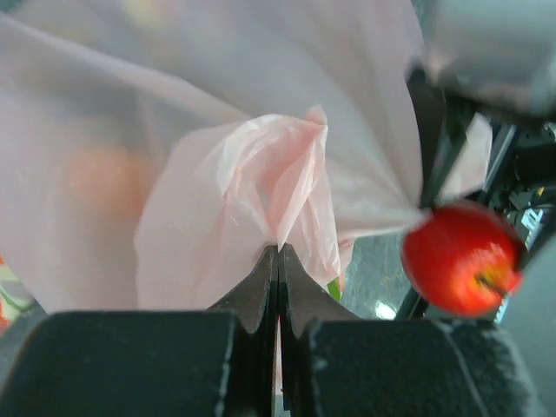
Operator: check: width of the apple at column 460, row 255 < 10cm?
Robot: Yes.
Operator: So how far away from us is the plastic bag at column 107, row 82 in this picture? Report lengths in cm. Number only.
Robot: 30.1
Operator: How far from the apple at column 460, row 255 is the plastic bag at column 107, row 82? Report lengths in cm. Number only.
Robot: 31.6
